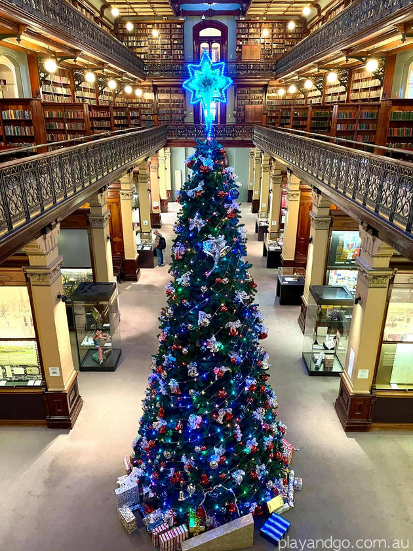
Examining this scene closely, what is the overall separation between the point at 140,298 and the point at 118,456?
21.0ft

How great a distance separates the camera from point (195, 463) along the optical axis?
4781mm

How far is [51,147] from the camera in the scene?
33.2ft

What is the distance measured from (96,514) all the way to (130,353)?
13.9ft

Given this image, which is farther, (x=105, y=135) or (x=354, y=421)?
(x=105, y=135)

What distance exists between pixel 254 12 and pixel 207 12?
241 centimetres

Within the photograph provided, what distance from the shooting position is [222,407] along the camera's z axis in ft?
15.3

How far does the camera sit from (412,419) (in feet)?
22.6

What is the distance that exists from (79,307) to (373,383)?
5.87 meters

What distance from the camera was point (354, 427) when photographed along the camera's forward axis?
6.86 metres

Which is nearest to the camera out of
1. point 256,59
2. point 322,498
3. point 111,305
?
point 322,498

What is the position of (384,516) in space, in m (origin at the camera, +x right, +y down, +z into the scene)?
(2.31, 3.13, 5.27)

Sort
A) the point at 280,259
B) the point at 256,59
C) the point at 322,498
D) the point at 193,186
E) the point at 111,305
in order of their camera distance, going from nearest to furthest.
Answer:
the point at 193,186
the point at 322,498
the point at 111,305
the point at 280,259
the point at 256,59

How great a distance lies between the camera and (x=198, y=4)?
20109mm

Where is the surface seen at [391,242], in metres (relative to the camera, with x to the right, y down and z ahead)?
(2.04, -0.37, 4.48)

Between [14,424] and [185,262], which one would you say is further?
[14,424]

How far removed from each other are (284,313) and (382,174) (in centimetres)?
675

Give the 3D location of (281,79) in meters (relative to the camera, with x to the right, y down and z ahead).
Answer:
(3.37, -8.81, 18.22)

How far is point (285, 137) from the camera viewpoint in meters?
11.2

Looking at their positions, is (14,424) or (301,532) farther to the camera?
(14,424)

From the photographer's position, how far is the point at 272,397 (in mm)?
5434

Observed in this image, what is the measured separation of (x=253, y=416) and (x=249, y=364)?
655 millimetres

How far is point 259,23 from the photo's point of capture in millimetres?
19953
